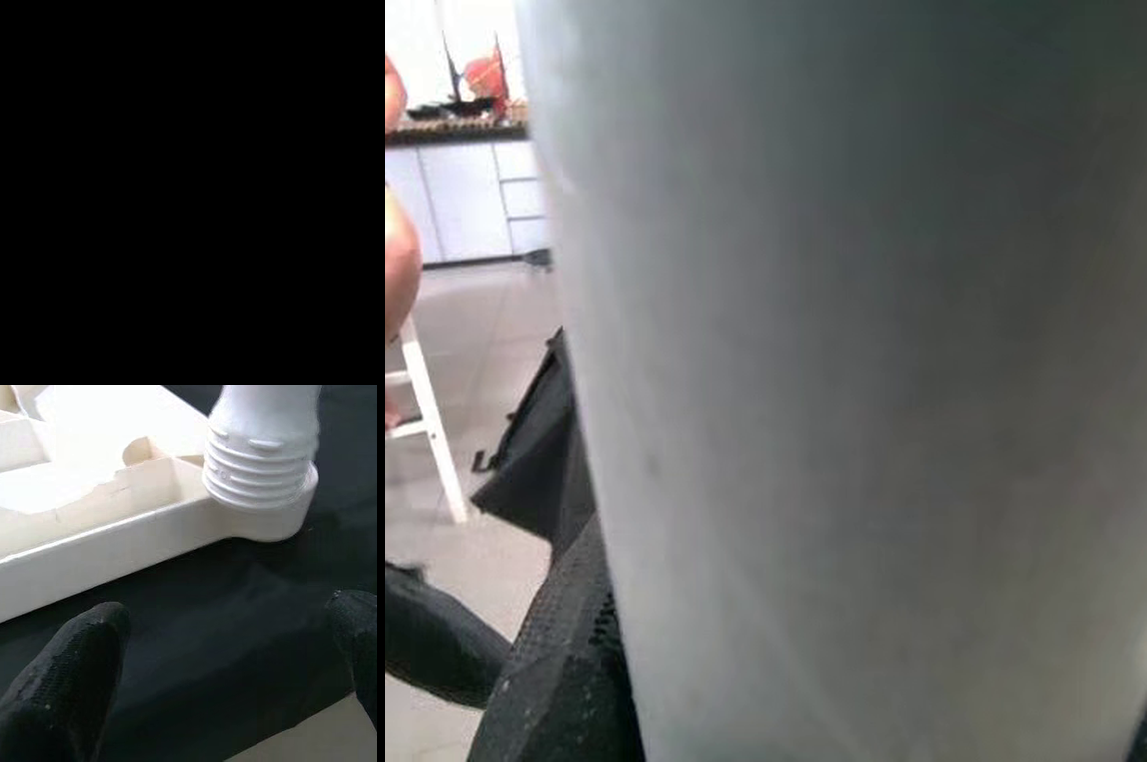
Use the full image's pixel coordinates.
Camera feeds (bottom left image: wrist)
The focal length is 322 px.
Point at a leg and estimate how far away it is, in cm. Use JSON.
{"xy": [262, 451], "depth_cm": 14.4}
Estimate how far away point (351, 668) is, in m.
0.083
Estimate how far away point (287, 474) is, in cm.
15.5
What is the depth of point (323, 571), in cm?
19.4
